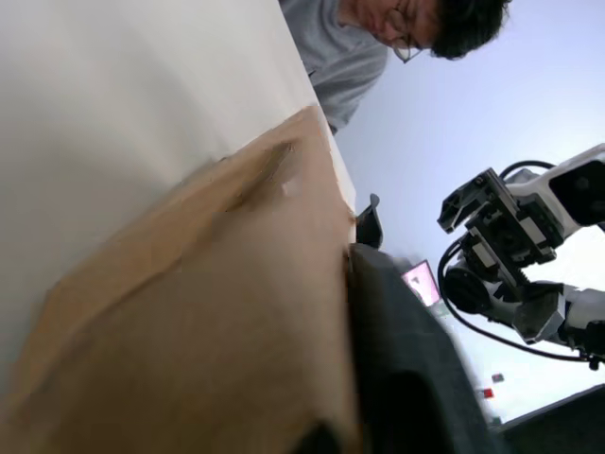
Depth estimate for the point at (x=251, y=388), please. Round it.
Approx. 6 cm
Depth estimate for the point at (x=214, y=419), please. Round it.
Approx. 6 cm
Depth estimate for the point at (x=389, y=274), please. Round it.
Approx. 7 cm
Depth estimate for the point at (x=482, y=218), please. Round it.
Approx. 28 cm
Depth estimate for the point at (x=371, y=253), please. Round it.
Approx. 8 cm
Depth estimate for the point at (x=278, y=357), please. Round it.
Approx. 6 cm
